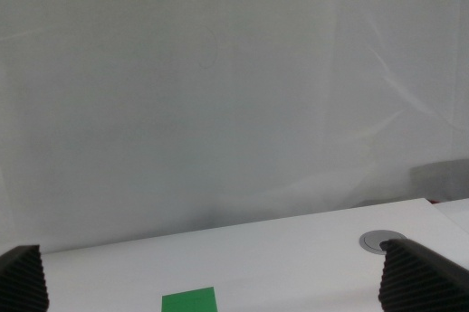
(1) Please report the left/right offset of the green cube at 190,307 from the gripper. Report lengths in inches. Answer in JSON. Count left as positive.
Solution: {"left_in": 0.6}
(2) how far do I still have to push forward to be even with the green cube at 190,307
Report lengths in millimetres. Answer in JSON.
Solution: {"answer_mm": 209}
